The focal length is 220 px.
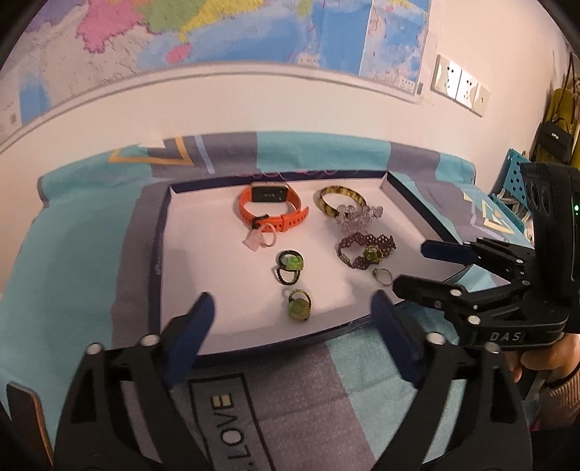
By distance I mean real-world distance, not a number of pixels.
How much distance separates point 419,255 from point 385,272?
6.0 cm

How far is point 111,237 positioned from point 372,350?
278 mm

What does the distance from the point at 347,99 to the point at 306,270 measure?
292 millimetres

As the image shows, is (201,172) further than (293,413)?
Yes

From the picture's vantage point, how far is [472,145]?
443mm

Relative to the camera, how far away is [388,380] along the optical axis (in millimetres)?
127

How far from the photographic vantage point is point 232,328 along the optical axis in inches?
5.76

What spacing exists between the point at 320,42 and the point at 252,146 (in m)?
0.20

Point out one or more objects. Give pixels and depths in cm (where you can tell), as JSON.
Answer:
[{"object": "orange watch", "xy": [272, 210]}, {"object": "green flower ring", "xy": [299, 308]}, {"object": "white tray", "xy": [160, 254], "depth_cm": 15.7}, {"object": "pink ring", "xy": [259, 241]}]

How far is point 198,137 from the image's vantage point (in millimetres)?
284

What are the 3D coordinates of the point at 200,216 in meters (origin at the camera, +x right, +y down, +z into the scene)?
(-0.097, -0.018, 0.223)

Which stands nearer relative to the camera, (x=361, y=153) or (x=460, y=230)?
(x=460, y=230)

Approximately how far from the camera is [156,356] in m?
0.06

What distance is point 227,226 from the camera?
21.9cm

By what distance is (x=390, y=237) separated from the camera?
8.76 inches

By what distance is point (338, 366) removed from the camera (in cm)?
13.6

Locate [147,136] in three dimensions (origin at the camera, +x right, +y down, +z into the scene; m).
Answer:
(-0.221, -0.149, 0.264)
